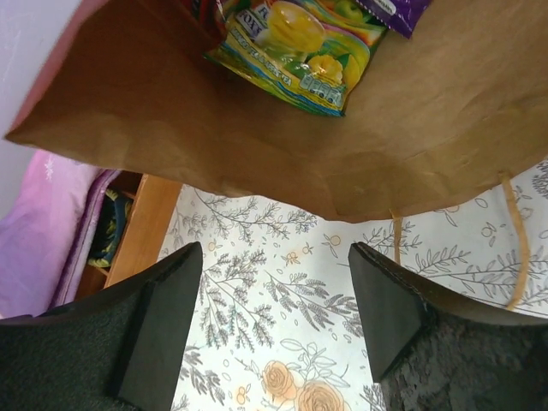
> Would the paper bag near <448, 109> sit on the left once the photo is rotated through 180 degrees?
Yes.
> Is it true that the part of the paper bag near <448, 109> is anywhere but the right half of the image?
No.
